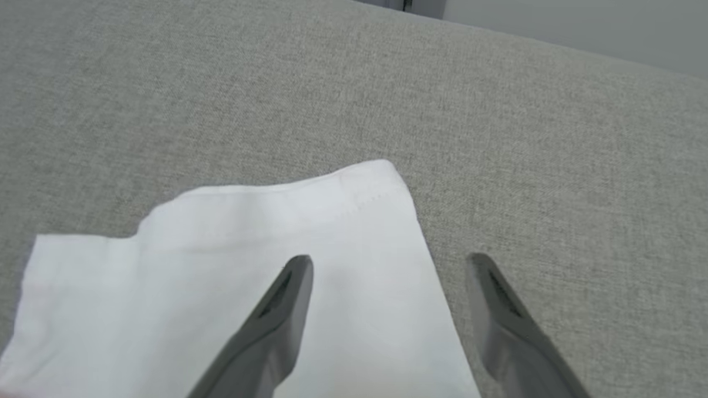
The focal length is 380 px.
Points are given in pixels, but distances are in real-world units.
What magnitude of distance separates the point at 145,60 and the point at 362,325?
161 mm

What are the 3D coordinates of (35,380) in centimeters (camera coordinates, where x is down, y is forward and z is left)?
(5.6, 12.1, 9.9)

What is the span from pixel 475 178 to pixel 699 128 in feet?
0.504

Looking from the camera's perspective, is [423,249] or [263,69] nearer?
[423,249]

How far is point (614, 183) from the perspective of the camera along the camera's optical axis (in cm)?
18.0

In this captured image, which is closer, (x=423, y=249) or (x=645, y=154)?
(x=423, y=249)

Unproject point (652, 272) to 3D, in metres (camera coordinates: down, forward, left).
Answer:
(0.033, 0.159, -0.134)

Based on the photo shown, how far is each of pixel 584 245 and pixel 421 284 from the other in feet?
0.259

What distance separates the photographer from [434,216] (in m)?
0.161

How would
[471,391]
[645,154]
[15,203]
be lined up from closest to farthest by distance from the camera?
[471,391] → [15,203] → [645,154]

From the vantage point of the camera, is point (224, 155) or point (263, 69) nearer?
point (224, 155)

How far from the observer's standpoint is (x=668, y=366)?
0.466 ft

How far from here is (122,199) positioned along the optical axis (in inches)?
6.04

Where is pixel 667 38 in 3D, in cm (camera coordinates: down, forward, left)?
(-17.9, 38.8, -34.7)

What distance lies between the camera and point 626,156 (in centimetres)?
18.9

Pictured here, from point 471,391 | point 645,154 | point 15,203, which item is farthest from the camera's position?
point 645,154

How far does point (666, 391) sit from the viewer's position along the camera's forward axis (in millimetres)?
138

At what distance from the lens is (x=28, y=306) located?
0.134 metres

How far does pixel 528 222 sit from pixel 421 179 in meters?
0.051

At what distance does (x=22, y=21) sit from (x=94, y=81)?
63 mm

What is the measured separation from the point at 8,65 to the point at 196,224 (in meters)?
0.130

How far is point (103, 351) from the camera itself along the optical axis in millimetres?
124

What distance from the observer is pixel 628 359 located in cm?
14.2
